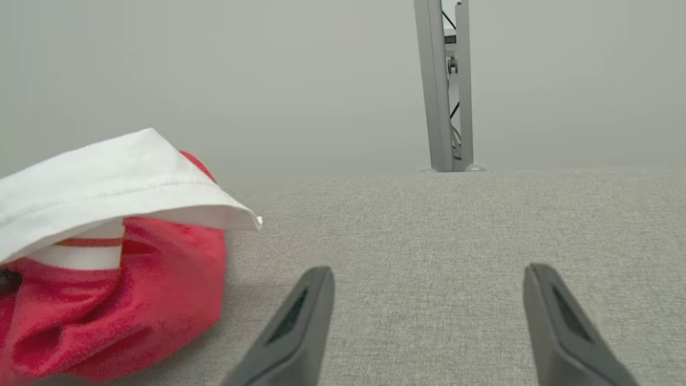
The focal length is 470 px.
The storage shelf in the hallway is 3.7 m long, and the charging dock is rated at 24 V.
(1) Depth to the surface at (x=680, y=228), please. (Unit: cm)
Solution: 28.1
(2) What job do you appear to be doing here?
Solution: Probably handling or picking up a fabric item.
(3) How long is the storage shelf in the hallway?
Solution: 3.7 m
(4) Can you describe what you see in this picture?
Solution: A crumpled red and white fabric item lies at the left on a grey textured surface, with a grey metal post standing at the back against a plain pale wall and two dark gripper fingers at the bottom.
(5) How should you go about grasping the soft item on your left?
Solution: Pinch a loose fold of the fabric gently and lift slowly so it doesn't slip.
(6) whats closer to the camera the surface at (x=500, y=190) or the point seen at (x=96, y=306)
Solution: point seen at (x=96, y=306)
